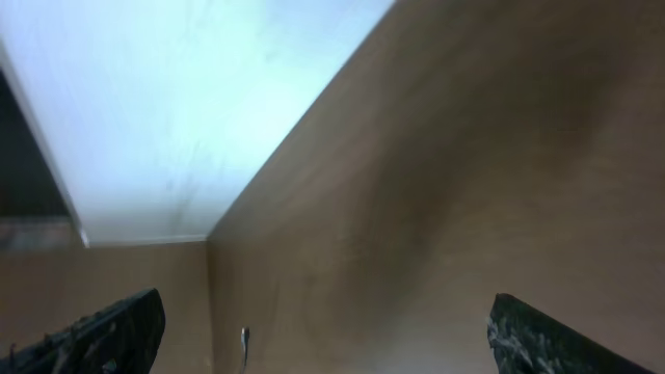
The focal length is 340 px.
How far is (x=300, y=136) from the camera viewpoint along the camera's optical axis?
1.883ft

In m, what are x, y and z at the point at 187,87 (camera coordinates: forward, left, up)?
(0.456, 0.193, 0.134)

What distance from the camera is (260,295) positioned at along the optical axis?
0.74 meters

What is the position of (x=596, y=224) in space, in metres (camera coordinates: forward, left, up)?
(0.208, -0.167, -0.024)

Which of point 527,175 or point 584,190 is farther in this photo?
point 527,175

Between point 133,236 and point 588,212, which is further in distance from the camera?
point 133,236

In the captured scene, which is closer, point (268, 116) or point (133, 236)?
point (268, 116)

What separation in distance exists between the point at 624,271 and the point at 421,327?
0.599ft

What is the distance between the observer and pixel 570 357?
0.06 meters

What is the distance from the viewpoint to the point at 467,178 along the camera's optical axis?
0.29 metres

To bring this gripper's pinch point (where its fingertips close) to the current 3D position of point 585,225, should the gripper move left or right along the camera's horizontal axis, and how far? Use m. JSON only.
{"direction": "right", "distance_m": 0.164}

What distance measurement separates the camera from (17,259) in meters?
0.97

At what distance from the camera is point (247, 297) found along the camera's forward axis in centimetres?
80.8

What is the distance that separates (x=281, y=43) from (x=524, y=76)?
0.907ft

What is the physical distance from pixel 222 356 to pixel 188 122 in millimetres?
785

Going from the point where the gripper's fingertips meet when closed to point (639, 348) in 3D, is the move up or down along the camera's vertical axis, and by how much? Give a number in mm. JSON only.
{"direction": "down", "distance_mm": 57}

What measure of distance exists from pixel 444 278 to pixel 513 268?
0.07m

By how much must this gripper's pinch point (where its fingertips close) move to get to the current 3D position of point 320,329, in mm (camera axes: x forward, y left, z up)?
(410, 13, -181)

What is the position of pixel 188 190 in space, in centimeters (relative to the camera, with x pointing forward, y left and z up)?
(79.7, 33.4, -1.1)

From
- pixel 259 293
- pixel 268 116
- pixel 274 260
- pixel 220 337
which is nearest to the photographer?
pixel 268 116

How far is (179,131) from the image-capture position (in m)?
0.55

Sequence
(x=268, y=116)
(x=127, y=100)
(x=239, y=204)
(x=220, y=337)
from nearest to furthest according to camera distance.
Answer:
(x=127, y=100)
(x=268, y=116)
(x=239, y=204)
(x=220, y=337)

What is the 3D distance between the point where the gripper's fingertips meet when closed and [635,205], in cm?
20.3

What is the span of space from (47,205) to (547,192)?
1.34 meters

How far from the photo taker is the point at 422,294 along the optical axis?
33.1cm

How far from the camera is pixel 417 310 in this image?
337mm

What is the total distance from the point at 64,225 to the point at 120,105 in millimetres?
848
